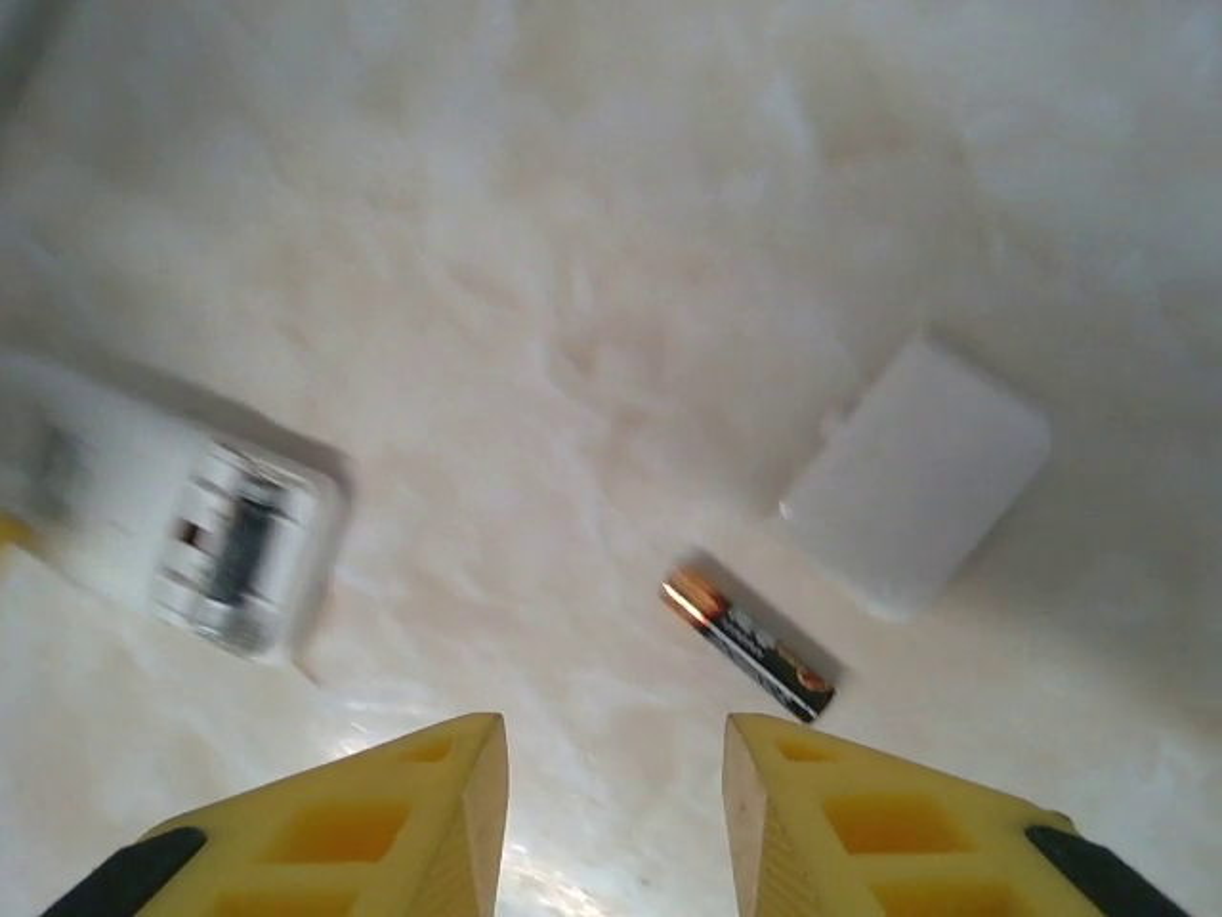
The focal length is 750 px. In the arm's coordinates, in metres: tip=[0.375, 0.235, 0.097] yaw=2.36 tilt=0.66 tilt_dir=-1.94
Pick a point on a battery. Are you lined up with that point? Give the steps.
Battery: pixel (751, 640)
Going straight down, the gripper lands at: (721, 670)
Gap right in the image: about 0.007 m
Gap up in the image: about 0.007 m
Image right, in the arm's axes = (cos(yaw), sin(yaw)) = (cos(2.36), sin(2.36)) = (-0.710, 0.704)
Image up, in the arm's axes = (-sin(yaw), cos(yaw)) = (-0.704, -0.710)
Move = gap right * image right + gap up * image up = 0.007 * (-0.710, 0.704) + 0.007 * (-0.704, -0.710) = (-0.010, 0.000) m
Goal = tip + move = (0.375, 0.235) + (-0.010, 0.000) = (0.365, 0.235) m
Distance to move = sqrt((-0.010)^2 + 0.000^2) = 0.010 m
Lined up (within 0.02 m)? 0.010 < 0.02, so yes
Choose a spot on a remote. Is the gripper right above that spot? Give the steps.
Remote: pixel (191, 535)
Going straight down, the gripper lands at: (721, 670)
Gap right in the image: about -0.138 m
Gap up in the image: about 0.032 m
Image right, in the arm's axes = (cos(yaw), sin(yaw)) = (cos(2.36), sin(2.36)) = (-0.710, 0.704)
Image up, in the arm's axes = (-sin(yaw), cos(yaw)) = (-0.704, -0.710)
Move = gap right * image right + gap up * image up = -0.138 * (-0.710, 0.704) + 0.032 * (-0.704, -0.710) = (0.075, -0.120) m
Goal = tip + move = (0.375, 0.235) + (0.075, -0.120) = (0.450, 0.115) m
Distance to move = sqrt(0.075^2 + (-0.120)^2) = 0.142 m
Lined up (within 0.02 m)? 0.142 >= 0.02, so no
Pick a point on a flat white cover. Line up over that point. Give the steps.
Flat white cover: pixel (919, 474)
Going straight down, the gripper lands at: (721, 670)
Gap right in the image: about 0.045 m
Gap up in the image: about 0.043 m
Image right, in the arm's axes = (cos(yaw), sin(yaw)) = (cos(2.36), sin(2.36)) = (-0.710, 0.704)
Image up, in the arm's axes = (-sin(yaw), cos(yaw)) = (-0.704, -0.710)
Move = gap right * image right + gap up * image up = 0.045 * (-0.710, 0.704) + 0.043 * (-0.704, -0.710) = (-0.062, 0.001) m
Goal = tip + move = (0.375, 0.235) + (-0.062, 0.001) = (0.313, 0.236) m
Distance to move = sqrt((-0.062)^2 + 0.001^2) = 0.062 m
Already lined up (within 0.02 m)? 0.062 >= 0.02, so no
